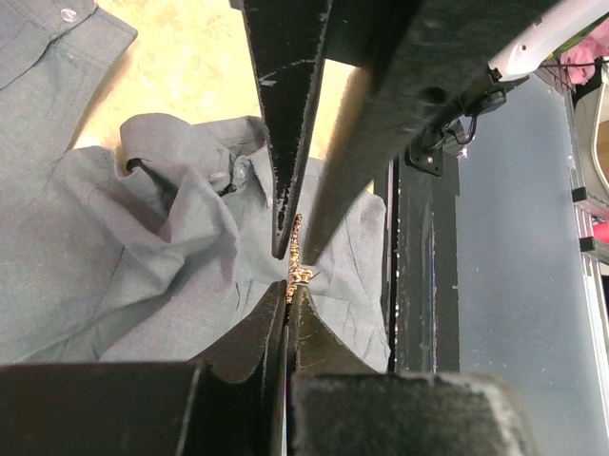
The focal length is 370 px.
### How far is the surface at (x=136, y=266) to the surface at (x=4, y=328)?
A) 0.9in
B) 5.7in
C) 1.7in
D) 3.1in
D

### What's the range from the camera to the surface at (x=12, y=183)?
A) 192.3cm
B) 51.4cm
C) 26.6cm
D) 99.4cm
C

